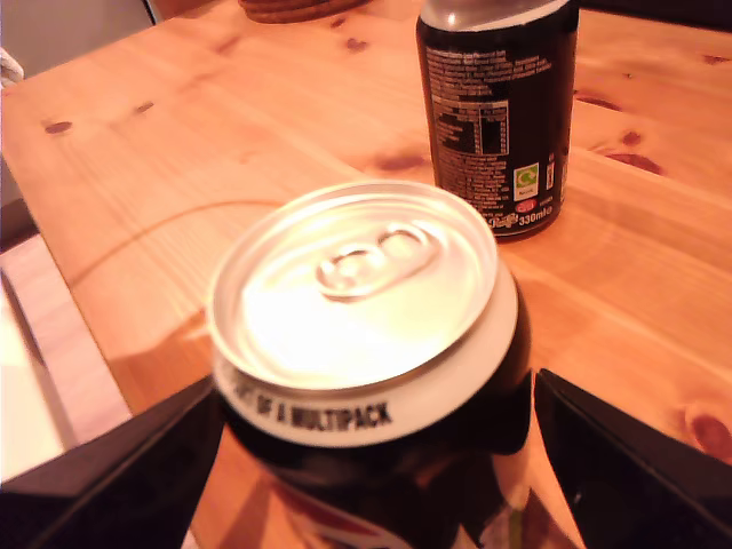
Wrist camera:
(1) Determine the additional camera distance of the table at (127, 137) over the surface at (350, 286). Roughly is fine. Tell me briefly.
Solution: Around 352 millimeters, I think.
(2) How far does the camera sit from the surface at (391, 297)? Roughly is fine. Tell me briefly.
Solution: About 88 millimeters from the camera.
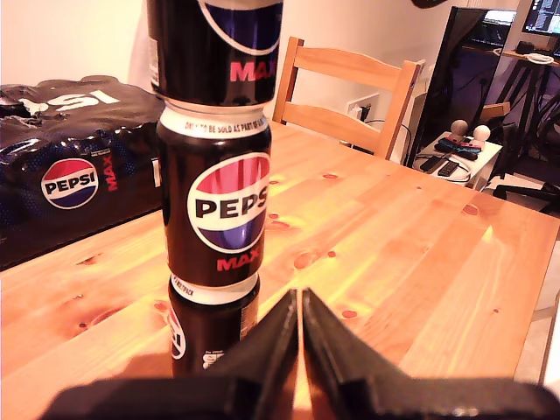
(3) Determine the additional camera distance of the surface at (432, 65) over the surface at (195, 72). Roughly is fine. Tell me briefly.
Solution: Around 1539 millimeters, I think.
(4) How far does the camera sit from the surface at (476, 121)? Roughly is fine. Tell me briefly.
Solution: About 2423 millimeters from the camera.
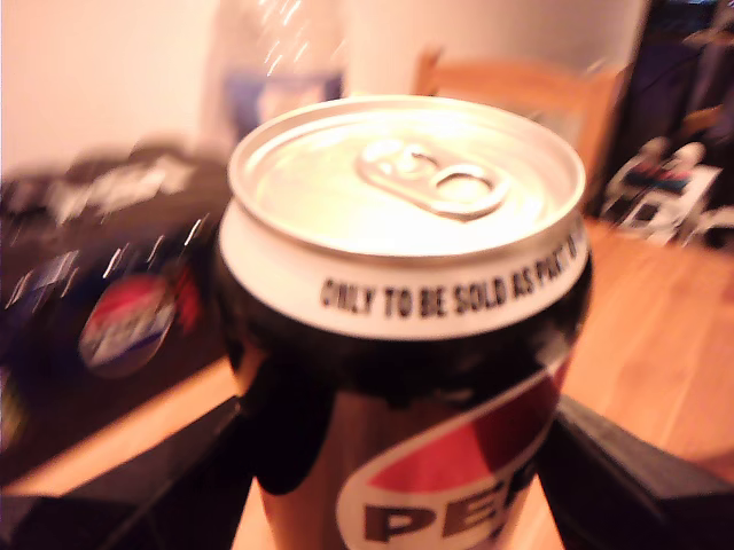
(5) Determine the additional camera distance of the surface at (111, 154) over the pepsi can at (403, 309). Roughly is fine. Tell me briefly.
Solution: Around 490 millimeters, I think.
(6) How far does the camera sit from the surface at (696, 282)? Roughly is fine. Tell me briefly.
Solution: About 560 millimeters from the camera.
